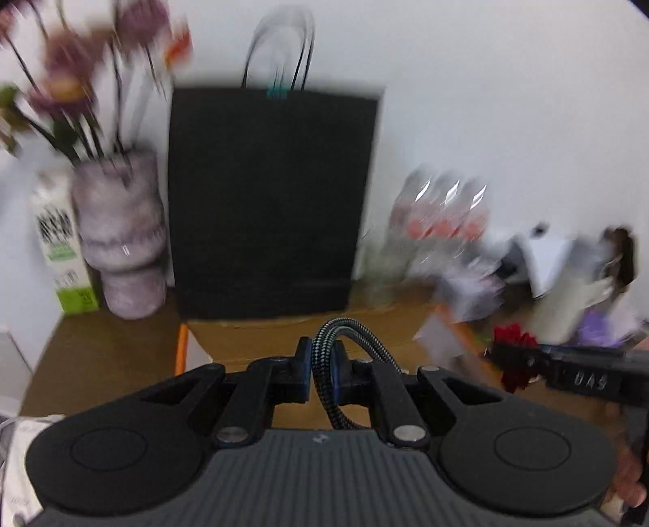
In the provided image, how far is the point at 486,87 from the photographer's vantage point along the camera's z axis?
414mm

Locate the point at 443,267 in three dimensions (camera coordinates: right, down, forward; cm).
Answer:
(21.9, -0.6, 51.8)

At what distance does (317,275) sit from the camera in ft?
1.381

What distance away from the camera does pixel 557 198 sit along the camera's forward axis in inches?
23.04

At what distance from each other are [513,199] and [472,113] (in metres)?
0.227

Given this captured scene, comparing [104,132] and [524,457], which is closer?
[524,457]

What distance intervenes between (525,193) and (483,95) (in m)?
0.257

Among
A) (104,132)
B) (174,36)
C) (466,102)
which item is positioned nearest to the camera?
(174,36)

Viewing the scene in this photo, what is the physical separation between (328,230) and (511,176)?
1.433 ft

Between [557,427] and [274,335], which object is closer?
[557,427]

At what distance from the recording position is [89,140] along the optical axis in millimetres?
246

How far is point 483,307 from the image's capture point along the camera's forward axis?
46.8 cm

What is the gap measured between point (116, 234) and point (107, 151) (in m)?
0.104

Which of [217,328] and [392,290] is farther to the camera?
[392,290]

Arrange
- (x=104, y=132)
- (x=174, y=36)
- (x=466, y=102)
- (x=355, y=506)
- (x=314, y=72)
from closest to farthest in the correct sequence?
(x=355, y=506) < (x=174, y=36) < (x=104, y=132) < (x=314, y=72) < (x=466, y=102)

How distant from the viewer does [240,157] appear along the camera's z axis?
0.321 m

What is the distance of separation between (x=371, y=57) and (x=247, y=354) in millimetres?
450

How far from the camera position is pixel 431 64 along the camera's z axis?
15.06 inches

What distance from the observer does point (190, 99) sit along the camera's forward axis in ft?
0.901

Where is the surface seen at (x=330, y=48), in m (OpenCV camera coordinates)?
(0.012, -0.321, 0.349)

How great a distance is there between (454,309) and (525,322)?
18.3cm

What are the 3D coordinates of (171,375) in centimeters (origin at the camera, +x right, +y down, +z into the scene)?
(-18.4, 12.7, 32.2)

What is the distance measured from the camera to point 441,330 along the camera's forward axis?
1.242 feet
